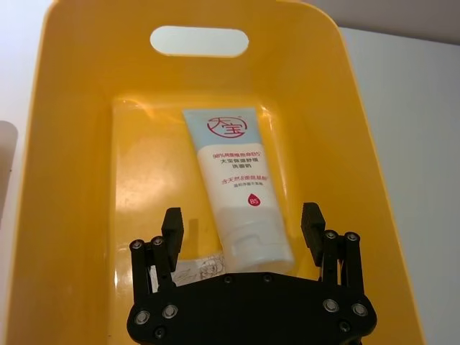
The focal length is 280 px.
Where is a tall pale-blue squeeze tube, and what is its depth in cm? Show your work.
Pixel: (226, 136)
Opposite edges: (209, 197), (271, 181)
Apparent size = √((271 − 209)² + (197 − 181)²) = 64 px
Real size ≈ 5.8 cm
Depth = focal length × real size / apparent size = 280 × 5.8 / 64 = 25.4 cm
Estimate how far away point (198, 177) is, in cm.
27.3
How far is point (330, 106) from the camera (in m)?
0.226
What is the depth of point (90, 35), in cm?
20.4
